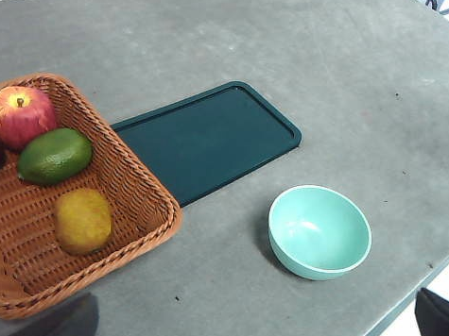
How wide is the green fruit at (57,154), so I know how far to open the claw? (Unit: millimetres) Around 54 mm across.
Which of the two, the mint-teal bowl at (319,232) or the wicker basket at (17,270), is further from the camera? The mint-teal bowl is deeper.
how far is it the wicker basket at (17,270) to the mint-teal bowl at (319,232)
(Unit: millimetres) It's about 333 mm.
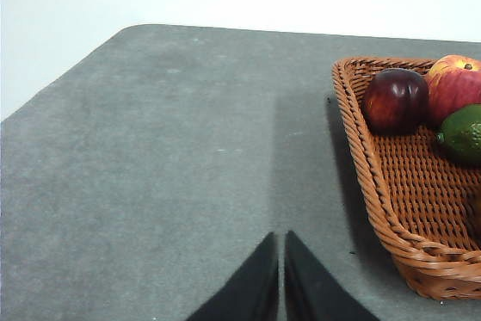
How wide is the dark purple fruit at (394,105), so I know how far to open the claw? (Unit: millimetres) Around 61 mm across.
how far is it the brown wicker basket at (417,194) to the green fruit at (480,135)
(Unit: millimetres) It's about 72 mm.
